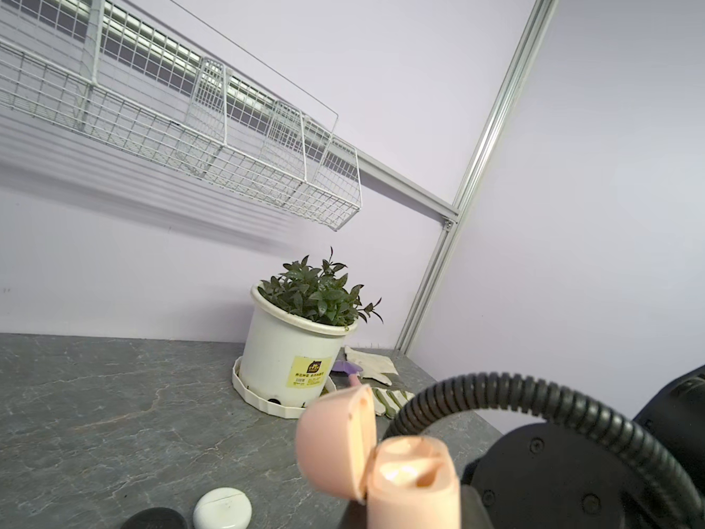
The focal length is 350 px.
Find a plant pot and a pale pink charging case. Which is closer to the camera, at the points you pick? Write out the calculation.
Plant pot: pixel (291, 347), depth ≈ 50.0 cm
Pale pink charging case: pixel (396, 475), depth ≈ 7.5 cm
Comparison: 7.5 < 50.0
Answer: pale pink charging case
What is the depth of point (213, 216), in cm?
61.1
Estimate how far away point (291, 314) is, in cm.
48.8
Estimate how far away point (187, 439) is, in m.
0.409
